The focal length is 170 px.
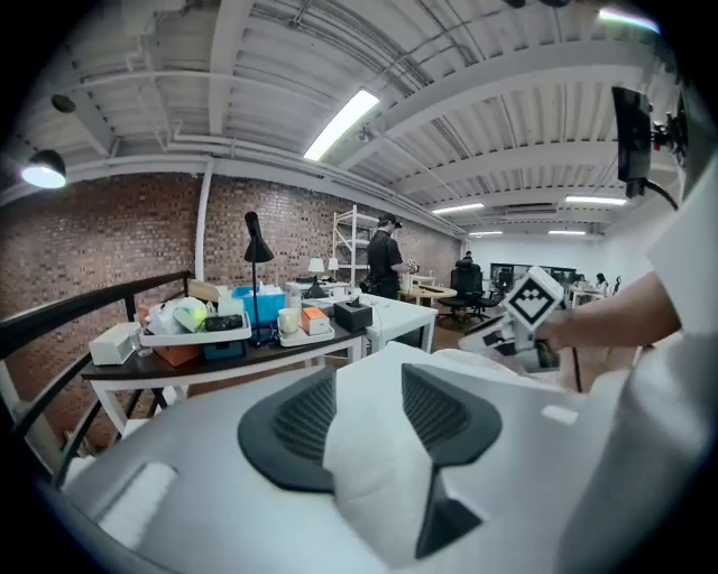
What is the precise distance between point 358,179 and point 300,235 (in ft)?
4.71

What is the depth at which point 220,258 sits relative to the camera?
1.96 metres

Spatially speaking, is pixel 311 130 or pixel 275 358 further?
pixel 311 130

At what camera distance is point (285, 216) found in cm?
250.4

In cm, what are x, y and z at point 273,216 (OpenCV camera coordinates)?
(-140.8, -104.1, 237.8)

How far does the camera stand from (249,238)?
2.20 meters

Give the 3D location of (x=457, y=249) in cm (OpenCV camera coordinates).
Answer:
(399.1, -144.6, 663.7)

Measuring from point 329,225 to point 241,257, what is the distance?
1586mm

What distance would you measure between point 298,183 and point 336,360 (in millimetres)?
2781

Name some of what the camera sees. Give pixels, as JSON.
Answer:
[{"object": "pillowcase", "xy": [376, 448]}]

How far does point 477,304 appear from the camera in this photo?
2.72m

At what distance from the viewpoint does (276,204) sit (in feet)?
7.83

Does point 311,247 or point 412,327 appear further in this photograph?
point 311,247

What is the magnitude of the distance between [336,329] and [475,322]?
324.9 centimetres

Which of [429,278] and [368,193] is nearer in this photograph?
[368,193]

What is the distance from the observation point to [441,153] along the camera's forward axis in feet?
7.57

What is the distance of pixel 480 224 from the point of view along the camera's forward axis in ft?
17.59

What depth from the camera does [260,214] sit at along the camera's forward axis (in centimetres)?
225.5
